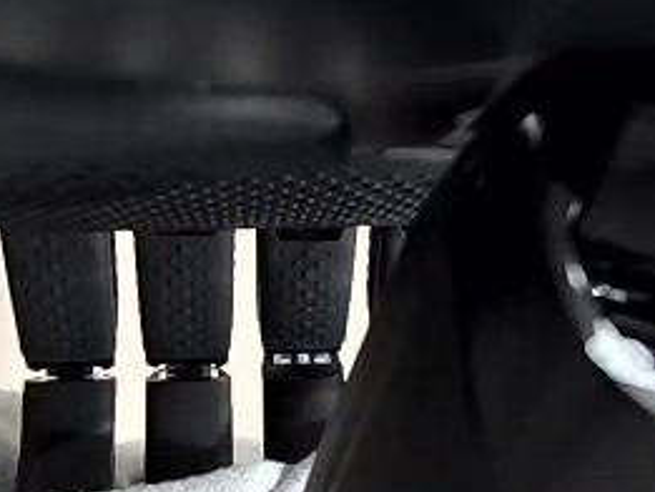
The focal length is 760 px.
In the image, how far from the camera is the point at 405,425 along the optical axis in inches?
2.62

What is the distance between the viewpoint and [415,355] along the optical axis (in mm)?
66

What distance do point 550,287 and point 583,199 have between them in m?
0.013

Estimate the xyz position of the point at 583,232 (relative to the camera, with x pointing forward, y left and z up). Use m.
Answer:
(0.069, -0.022, 0.001)

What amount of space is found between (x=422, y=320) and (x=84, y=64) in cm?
3.4

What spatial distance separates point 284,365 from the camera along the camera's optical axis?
0.434ft

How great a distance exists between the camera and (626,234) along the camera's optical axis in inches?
2.71

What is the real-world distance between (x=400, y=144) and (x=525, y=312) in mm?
21

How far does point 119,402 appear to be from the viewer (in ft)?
0.437

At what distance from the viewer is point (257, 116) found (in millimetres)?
63

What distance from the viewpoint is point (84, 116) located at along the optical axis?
62 millimetres

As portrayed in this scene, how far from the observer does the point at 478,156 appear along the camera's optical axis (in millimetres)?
68

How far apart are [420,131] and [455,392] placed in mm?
23

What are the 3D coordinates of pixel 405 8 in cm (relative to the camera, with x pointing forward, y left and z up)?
(5.5, -0.5, 1.6)

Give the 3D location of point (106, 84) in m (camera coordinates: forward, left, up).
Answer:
(0.059, 0.017, 0.013)

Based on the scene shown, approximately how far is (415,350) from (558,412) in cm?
1.4

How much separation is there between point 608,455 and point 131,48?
1.78 inches

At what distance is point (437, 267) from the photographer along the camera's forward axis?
0.066 meters
